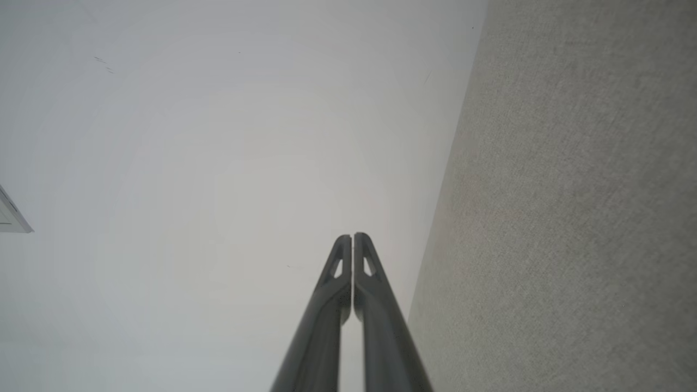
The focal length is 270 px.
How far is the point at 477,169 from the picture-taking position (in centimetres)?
28.8

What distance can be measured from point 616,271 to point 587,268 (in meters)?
0.017

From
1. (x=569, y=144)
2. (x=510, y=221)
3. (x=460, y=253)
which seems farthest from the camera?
(x=460, y=253)

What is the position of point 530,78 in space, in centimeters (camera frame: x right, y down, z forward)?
(14.5, -9.2, 20.7)

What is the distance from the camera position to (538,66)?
199 mm

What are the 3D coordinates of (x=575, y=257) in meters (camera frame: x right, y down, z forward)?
(0.138, 0.039, 0.158)

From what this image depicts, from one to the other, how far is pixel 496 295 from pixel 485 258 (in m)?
0.035

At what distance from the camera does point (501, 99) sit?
0.814 ft

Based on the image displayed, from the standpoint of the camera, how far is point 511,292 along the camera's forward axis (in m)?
0.216

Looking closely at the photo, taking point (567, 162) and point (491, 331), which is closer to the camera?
point (567, 162)

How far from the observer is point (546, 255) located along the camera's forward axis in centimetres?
18.0

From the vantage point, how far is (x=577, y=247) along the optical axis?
0.514 feet

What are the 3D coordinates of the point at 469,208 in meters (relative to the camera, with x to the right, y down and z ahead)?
(0.138, 0.016, 0.300)

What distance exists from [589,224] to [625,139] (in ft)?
0.163

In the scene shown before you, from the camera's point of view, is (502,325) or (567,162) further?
(502,325)

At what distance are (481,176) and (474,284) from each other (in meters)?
0.114

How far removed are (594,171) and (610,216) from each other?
0.027m

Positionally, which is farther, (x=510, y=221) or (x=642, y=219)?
(x=510, y=221)

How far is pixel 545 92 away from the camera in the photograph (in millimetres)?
190

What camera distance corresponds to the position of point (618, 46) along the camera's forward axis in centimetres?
13.4

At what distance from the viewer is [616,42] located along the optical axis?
13.5cm

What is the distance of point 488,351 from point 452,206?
0.558 ft

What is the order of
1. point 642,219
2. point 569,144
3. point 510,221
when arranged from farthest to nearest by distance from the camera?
point 510,221 > point 569,144 > point 642,219
